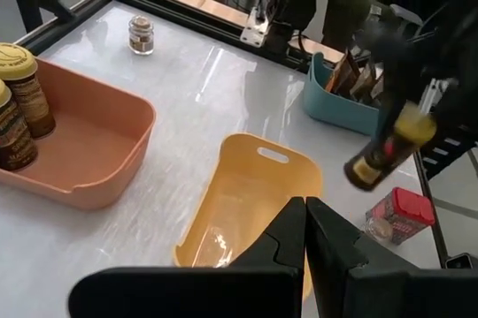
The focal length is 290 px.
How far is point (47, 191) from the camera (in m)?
0.299
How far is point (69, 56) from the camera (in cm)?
47.7
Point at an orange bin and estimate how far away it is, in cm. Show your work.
Position in the image: (80, 172)
Opposite edges: (55, 199), (100, 82)
Size in pixels = √((100 − 55)² + (199 − 82)²) = 125 px
True size ≈ 15.2 cm
Depth = focal length × true size / size in pixels = 290 × 15.2 / 125 = 35.3 cm
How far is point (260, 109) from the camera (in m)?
0.559
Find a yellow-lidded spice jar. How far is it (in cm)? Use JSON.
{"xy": [16, 63], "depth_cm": 29.8}
